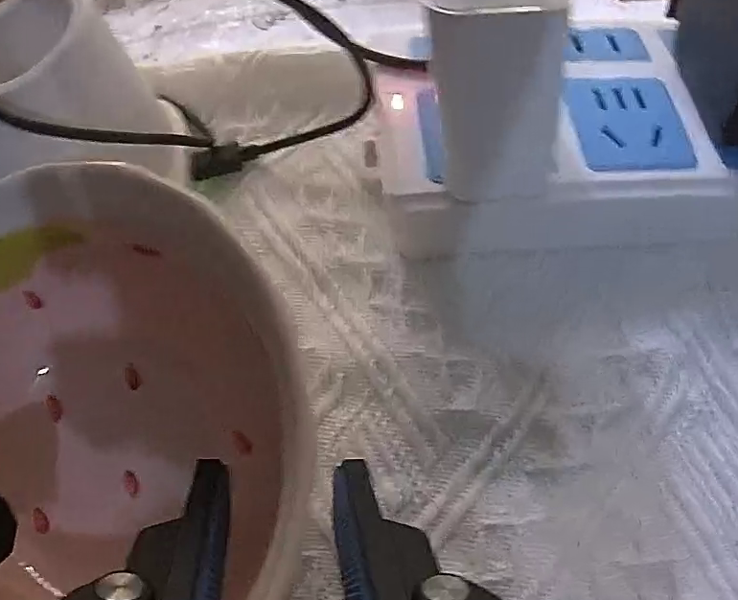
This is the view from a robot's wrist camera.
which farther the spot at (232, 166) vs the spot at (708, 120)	the spot at (232, 166)
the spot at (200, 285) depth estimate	12.1 cm
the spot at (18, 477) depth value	13.7 cm
